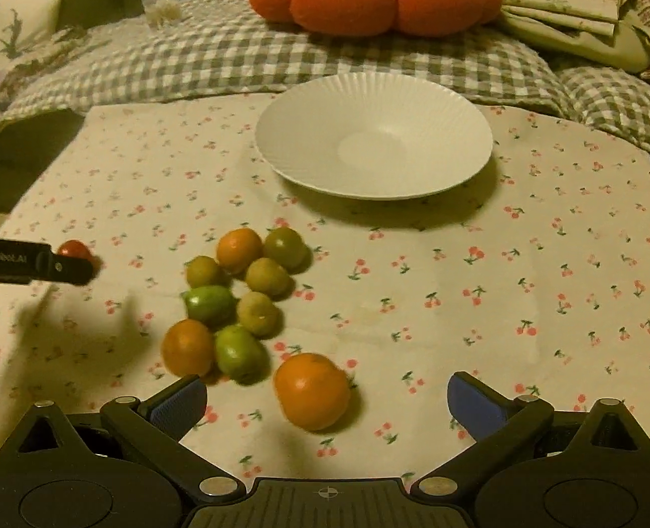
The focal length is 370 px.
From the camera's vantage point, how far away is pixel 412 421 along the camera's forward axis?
196 millimetres

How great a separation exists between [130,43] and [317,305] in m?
0.608

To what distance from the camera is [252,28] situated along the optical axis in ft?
1.511

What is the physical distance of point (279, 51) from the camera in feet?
1.415

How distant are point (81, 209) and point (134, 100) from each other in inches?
9.02

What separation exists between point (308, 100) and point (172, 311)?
252 mm

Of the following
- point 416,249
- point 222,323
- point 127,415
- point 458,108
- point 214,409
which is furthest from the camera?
point 458,108

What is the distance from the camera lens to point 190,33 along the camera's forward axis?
1.570 feet

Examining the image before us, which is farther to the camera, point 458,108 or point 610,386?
point 458,108

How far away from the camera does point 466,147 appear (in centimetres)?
30.6

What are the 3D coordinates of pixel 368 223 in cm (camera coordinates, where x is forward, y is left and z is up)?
(29.1, -3.4, 3.2)

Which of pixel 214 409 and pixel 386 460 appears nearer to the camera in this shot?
pixel 386 460

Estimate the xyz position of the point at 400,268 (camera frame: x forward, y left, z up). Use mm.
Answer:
(263, -54, -3)

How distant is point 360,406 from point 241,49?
0.462 m

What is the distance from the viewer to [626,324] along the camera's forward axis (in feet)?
0.702

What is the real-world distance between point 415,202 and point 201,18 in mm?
557

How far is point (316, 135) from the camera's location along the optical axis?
354 millimetres

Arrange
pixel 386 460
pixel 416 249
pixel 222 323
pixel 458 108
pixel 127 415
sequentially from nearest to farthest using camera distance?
pixel 127 415, pixel 386 460, pixel 222 323, pixel 416 249, pixel 458 108

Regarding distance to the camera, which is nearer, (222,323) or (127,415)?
(127,415)

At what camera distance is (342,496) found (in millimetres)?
53

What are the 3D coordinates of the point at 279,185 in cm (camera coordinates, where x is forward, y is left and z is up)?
(33.0, 4.1, 7.0)

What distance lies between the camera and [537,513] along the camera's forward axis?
4.2 centimetres

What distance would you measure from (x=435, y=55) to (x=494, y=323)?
35.0 centimetres
